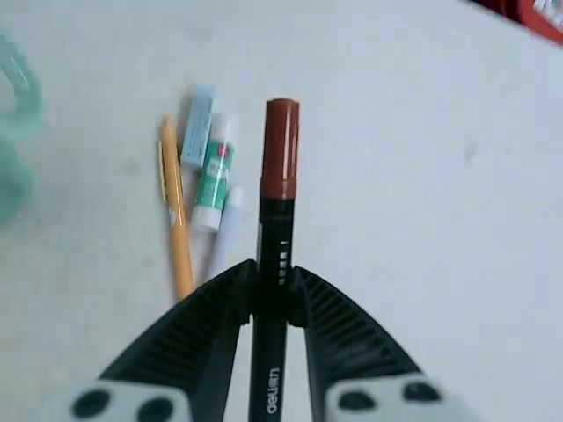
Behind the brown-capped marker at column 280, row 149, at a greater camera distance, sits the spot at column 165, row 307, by 14 cm.
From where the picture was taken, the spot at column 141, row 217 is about 26 cm away.
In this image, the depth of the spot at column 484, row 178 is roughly 36 cm.
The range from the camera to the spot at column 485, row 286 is 34 cm.
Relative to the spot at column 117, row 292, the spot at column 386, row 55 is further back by 9 cm.
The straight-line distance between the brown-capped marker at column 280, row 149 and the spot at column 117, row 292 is 19 cm.
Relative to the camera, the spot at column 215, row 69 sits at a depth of 29 cm.
